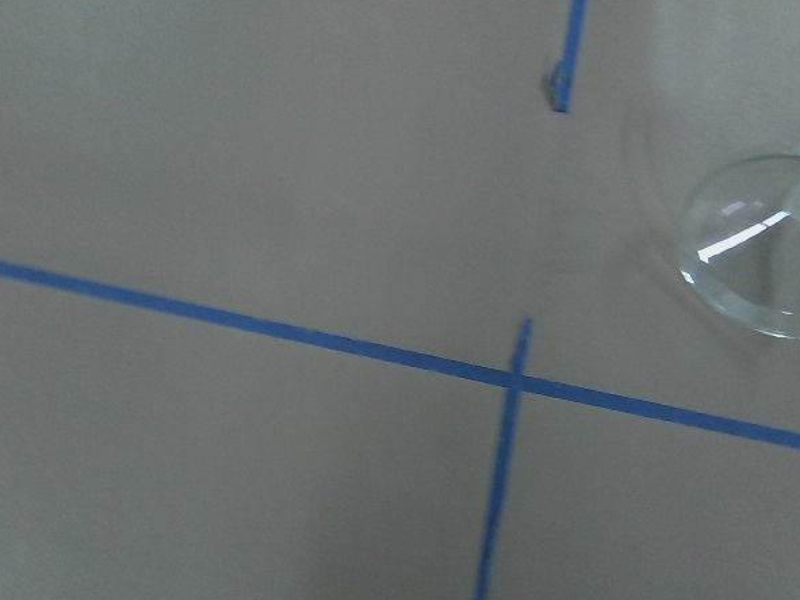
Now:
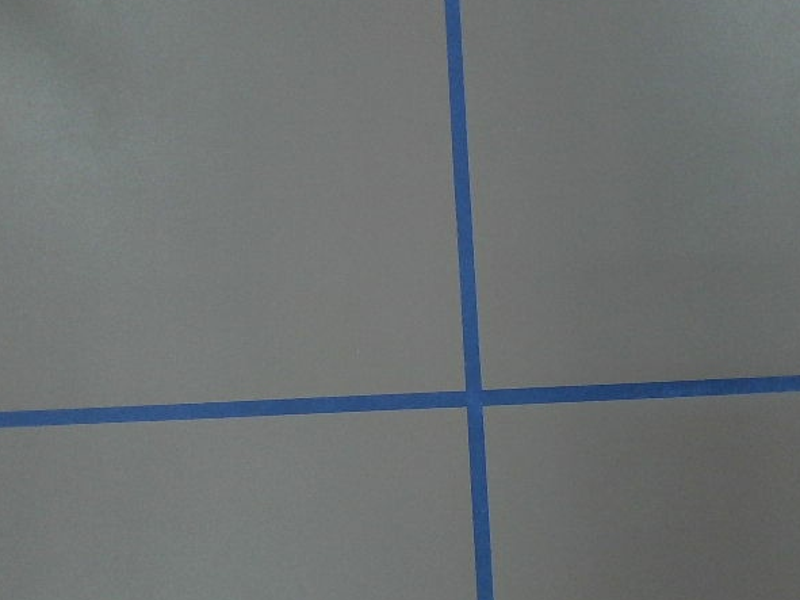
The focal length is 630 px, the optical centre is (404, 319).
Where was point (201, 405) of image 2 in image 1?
out of view
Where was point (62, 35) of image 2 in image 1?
out of view
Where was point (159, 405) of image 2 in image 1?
out of view
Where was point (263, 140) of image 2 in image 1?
out of view
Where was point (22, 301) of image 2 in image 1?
out of view
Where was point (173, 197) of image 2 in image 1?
out of view
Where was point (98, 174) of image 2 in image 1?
out of view
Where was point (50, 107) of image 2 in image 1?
out of view
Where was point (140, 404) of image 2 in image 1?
out of view
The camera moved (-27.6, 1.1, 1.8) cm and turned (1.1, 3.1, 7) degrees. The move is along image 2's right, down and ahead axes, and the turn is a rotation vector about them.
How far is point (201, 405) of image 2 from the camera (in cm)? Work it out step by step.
Match in image 1: out of view, so can't triangulate
Depth ≈ 39.8 cm
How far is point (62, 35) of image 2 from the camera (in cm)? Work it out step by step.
Match in image 1: out of view, so can't triangulate
Depth ≈ 42.0 cm
